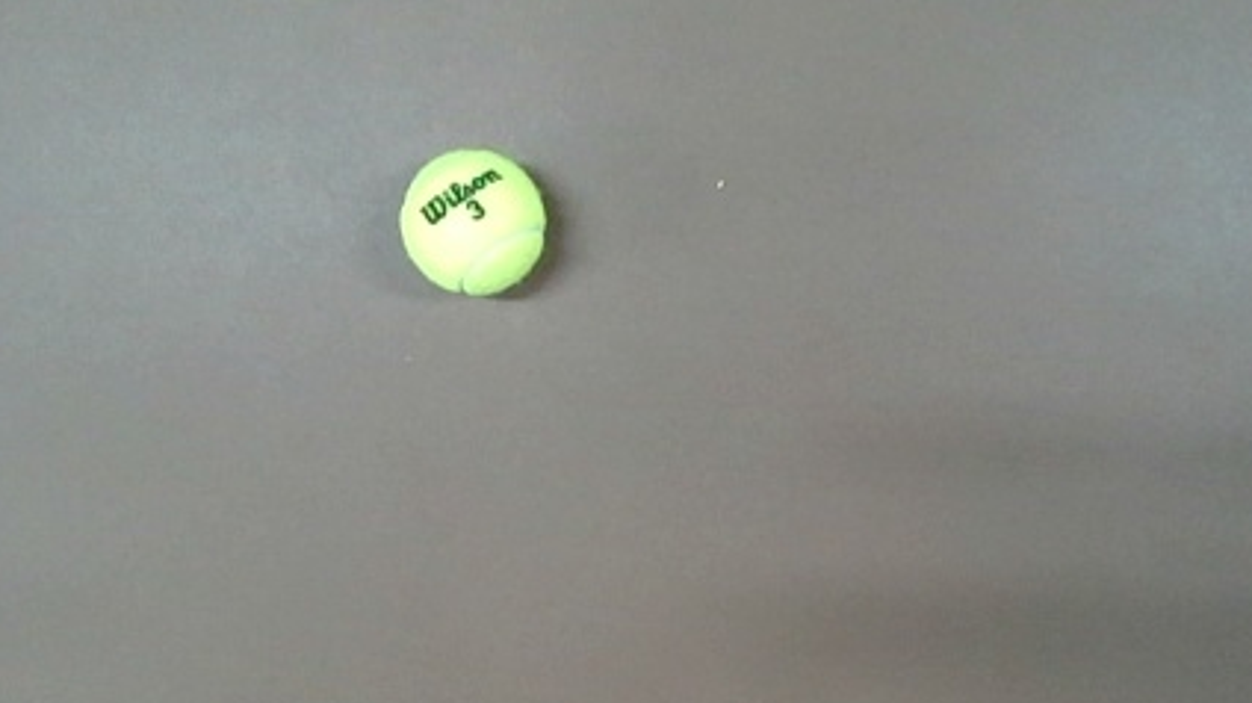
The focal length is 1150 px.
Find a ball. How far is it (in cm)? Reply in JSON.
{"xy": [473, 223], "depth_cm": 52.5}
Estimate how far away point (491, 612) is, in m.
0.618
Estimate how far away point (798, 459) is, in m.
0.601
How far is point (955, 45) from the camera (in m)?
0.564
